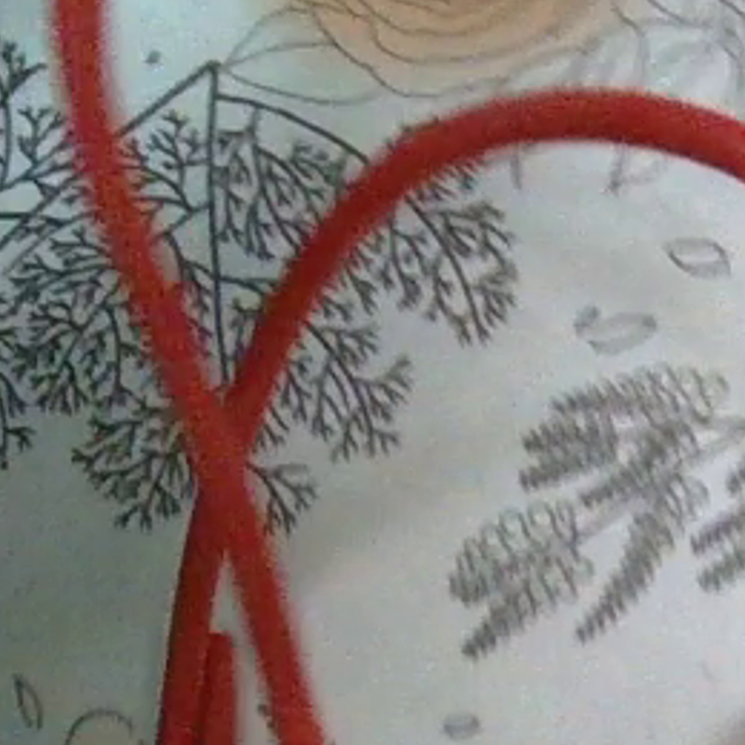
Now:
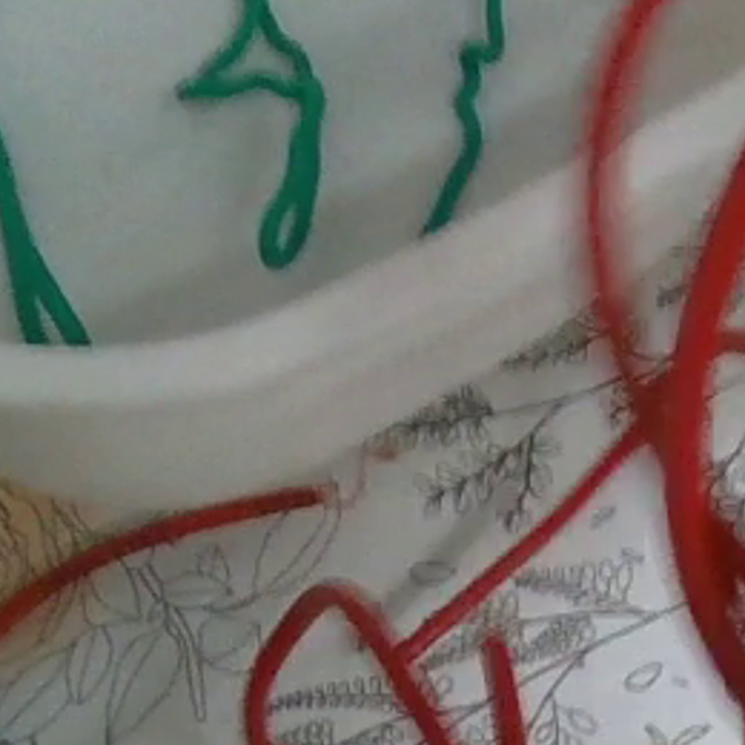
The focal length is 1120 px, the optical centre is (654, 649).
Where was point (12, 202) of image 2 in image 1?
out of view
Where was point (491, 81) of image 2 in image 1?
out of view
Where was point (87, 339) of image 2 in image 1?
out of view
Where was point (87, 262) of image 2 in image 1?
out of view
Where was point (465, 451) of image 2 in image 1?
out of view
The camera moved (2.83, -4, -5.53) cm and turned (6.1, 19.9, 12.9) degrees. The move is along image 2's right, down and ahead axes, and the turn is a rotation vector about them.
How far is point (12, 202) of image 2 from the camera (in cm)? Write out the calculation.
In image 1: out of view, so can't triangulate
Depth by eye ≈ 16.7 cm
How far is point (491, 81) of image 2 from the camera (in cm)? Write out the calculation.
In image 1: out of view, so can't triangulate
Depth by eye ≈ 19.5 cm
